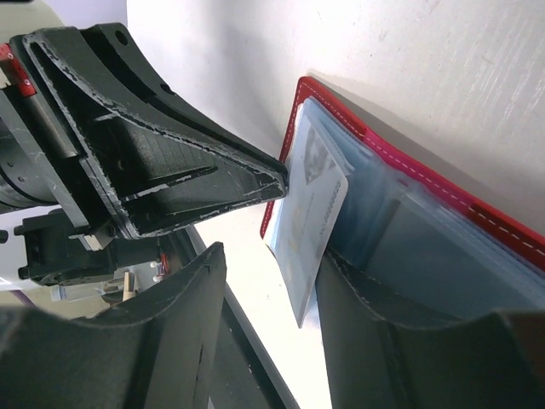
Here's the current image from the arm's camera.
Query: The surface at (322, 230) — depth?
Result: about 5.7 inches
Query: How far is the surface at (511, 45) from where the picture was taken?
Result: about 3.4 inches
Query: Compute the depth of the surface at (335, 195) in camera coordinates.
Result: about 5.3 inches
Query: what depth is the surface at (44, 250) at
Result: about 13.6 inches
